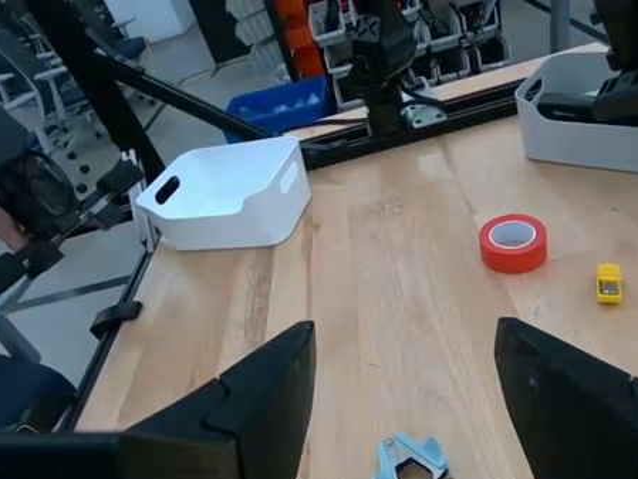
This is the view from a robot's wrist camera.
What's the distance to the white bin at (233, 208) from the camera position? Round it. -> 55 cm
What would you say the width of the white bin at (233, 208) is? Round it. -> 21 cm
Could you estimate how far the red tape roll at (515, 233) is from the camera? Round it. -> 44 cm
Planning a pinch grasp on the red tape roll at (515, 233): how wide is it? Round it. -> 6 cm
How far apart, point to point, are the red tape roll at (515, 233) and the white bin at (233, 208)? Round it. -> 32 cm
